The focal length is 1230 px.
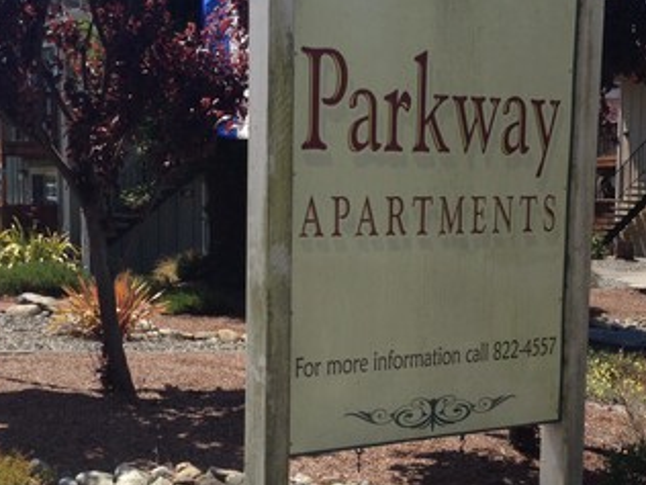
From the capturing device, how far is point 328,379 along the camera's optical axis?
472 cm

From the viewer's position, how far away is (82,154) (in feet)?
33.8

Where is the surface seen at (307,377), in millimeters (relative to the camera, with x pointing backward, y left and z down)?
(-4667, 59, 513)

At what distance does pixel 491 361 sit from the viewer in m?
5.25

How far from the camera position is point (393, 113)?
4886 mm

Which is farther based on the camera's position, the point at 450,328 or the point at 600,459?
the point at 600,459

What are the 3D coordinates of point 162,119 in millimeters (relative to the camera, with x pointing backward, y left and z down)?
(-10268, 1340, -1023)

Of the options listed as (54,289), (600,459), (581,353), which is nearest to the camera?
(581,353)

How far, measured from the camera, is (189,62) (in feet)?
32.8

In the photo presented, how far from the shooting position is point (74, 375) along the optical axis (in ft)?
38.0

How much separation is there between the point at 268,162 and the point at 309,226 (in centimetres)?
30

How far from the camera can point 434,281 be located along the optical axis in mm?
5044

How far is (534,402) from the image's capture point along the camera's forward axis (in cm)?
538

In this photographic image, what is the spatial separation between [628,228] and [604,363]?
22174 millimetres

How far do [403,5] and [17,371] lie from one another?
795cm

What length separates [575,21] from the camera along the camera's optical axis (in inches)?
216

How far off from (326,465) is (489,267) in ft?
9.33

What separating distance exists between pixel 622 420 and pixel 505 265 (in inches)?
185

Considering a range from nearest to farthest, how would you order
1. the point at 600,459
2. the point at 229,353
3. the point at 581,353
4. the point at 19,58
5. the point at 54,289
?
the point at 581,353, the point at 600,459, the point at 19,58, the point at 229,353, the point at 54,289

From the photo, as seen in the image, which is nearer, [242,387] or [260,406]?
[260,406]

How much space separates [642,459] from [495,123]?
2.86 metres

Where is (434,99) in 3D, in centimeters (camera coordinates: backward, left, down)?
(-500, -45, -58)

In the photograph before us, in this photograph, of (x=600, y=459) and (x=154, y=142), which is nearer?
(x=600, y=459)
